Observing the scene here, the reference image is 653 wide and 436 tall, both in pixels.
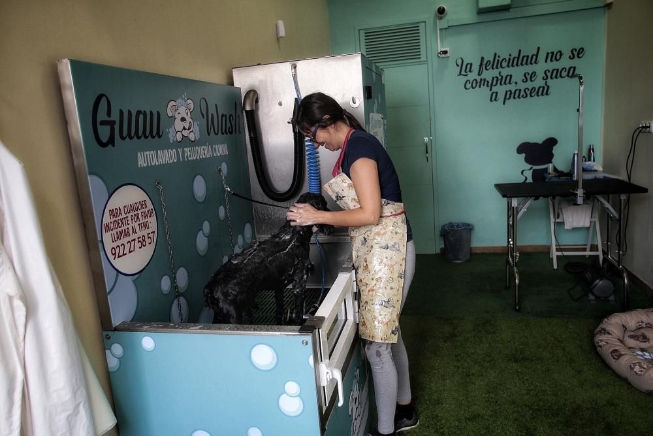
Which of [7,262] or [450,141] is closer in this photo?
[7,262]

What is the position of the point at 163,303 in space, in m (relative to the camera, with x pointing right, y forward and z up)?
(-0.50, 1.49, -0.26)

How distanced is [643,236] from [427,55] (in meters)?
2.24

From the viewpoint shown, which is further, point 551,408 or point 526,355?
point 526,355

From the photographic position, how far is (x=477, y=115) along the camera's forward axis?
4379 mm

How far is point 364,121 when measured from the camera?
6.79 ft

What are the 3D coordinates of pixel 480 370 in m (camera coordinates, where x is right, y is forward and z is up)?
(0.82, 2.58, -0.81)

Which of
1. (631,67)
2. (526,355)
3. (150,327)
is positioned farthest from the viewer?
(631,67)

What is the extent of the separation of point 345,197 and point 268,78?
0.67m

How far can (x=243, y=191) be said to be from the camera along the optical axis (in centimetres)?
211

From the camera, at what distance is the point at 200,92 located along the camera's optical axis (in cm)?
176

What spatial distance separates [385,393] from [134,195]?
1.23 metres

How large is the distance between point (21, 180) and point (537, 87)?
4205 millimetres

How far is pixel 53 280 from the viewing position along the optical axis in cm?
104

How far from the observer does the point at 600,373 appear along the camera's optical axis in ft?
8.11

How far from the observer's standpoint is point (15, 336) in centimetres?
97

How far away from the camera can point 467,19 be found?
4180mm

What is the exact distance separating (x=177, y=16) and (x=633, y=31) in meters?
3.24

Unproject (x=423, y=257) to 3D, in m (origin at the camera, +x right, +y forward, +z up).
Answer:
(0.91, 4.59, -0.38)

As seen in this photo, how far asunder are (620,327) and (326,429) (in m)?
2.11

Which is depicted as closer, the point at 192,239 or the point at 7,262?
the point at 7,262

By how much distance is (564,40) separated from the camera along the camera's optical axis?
4.12m

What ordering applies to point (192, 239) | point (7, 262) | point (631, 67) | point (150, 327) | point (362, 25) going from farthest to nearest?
point (362, 25), point (631, 67), point (192, 239), point (150, 327), point (7, 262)
